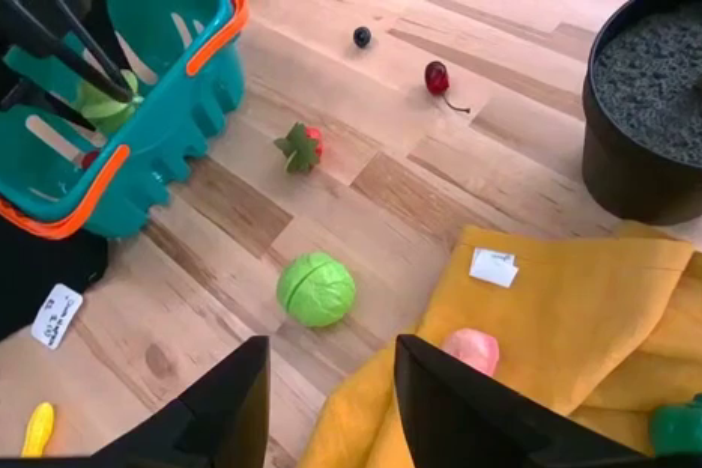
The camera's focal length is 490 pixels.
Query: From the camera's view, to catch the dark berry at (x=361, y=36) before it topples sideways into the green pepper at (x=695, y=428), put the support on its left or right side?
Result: right
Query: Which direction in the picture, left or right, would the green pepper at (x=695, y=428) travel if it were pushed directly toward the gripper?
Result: left
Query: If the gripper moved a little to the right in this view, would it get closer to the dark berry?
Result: yes
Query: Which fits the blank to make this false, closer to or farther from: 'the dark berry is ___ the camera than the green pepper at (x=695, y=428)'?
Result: closer to
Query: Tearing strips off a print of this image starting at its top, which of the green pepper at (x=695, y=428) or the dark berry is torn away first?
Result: the dark berry
